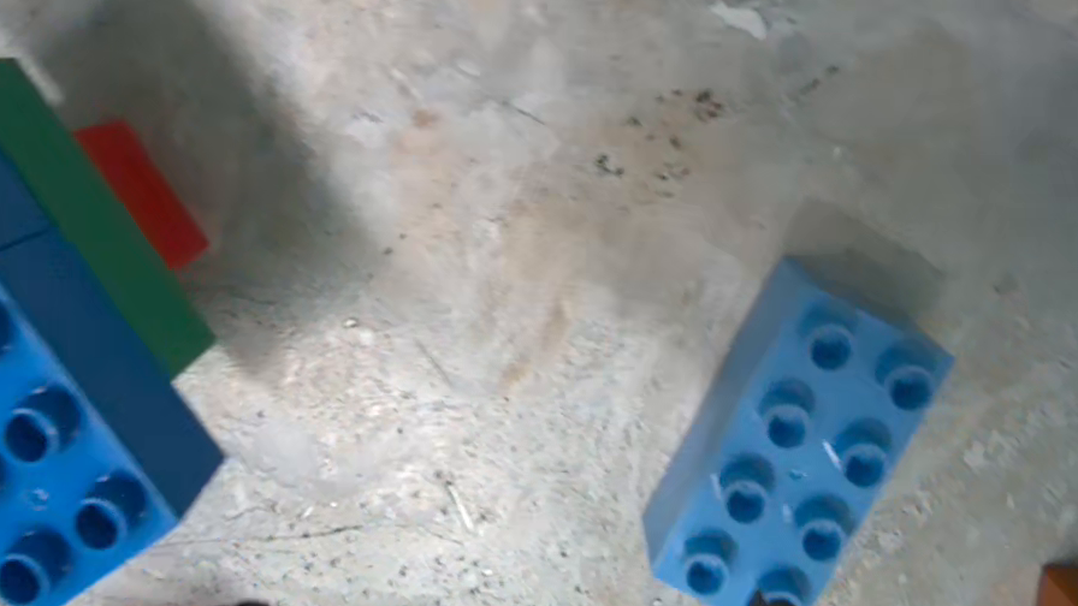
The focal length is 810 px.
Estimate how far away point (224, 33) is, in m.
0.169
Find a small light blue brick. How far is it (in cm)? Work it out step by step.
Pixel: (827, 381)
Edges: (704, 601), (866, 311)
Apparent size = √((866 - 704)² + (601 - 311)²) = 332 px
Physical size ≈ 6.1 cm
Depth = focal length × physical size / apparent size = 810 × 6.1 / 332 = 14.9 cm
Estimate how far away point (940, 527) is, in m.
0.178
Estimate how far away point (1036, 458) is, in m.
0.174
